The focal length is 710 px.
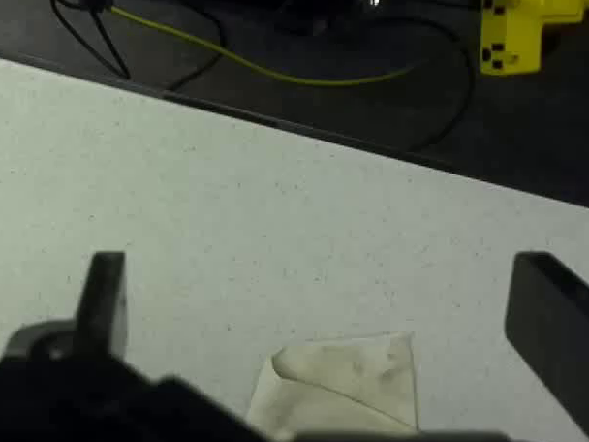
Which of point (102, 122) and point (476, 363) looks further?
point (476, 363)

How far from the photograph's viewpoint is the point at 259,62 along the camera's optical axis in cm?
135.2

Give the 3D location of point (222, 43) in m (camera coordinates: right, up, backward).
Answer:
(-0.138, 0.340, -1.340)

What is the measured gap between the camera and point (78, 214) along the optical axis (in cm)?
52.8

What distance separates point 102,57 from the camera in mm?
1377

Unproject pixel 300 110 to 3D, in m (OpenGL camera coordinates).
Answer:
(0.010, 0.212, -1.379)

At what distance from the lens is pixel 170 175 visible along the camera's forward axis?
52.8cm

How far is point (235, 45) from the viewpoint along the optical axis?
1.341 m

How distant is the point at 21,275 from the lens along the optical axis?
53.3 cm

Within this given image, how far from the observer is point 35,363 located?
10.8 cm

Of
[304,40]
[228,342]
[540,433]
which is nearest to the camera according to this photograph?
[228,342]

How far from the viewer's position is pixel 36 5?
1349mm

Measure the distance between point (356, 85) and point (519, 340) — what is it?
4.097ft

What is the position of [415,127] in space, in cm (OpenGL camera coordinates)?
(22.5, 18.0, -140.8)

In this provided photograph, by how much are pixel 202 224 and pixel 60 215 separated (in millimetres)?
110

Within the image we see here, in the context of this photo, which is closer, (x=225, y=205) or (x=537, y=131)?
(x=225, y=205)

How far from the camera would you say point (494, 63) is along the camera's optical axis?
1.824ft

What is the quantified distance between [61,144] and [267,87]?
879mm

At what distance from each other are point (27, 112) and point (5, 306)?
0.507ft

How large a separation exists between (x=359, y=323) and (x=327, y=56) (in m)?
0.893

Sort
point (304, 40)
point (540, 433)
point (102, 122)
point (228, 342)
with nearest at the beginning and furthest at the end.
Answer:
point (102, 122), point (228, 342), point (540, 433), point (304, 40)

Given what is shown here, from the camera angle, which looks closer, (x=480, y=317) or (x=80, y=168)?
(x=80, y=168)

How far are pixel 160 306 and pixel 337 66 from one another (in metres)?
0.921
